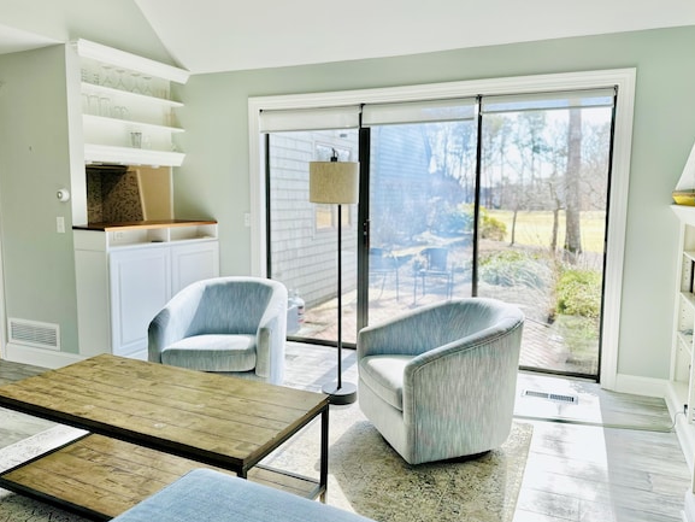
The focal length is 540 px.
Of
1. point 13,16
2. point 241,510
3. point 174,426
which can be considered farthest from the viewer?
point 13,16

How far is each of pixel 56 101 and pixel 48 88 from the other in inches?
4.6

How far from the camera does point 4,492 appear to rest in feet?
7.86

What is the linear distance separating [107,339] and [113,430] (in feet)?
6.60

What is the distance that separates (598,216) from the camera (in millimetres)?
3712

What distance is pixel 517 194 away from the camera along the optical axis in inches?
153

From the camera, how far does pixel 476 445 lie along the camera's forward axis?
2.64 metres

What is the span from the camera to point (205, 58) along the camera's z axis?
14.8ft

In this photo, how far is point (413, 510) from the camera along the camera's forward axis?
2.30m

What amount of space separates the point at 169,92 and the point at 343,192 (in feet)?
8.22

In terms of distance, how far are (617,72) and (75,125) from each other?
369cm

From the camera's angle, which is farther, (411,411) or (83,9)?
(83,9)

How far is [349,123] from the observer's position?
4250 mm

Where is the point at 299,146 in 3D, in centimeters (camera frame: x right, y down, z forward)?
(-41, -98, 460)

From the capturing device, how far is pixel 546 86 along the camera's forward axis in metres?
3.64

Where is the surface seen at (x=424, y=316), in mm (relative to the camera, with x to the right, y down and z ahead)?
(448, 321, 3154)

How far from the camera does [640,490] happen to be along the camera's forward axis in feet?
8.18

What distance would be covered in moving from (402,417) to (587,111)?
8.08 ft

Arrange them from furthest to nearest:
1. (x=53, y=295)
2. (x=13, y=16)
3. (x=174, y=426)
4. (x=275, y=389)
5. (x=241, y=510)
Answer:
1. (x=53, y=295)
2. (x=13, y=16)
3. (x=275, y=389)
4. (x=174, y=426)
5. (x=241, y=510)

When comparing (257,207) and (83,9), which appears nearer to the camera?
(83,9)

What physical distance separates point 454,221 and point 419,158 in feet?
1.81

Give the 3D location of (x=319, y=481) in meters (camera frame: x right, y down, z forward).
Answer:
(-0.12, 0.96, 2.38)
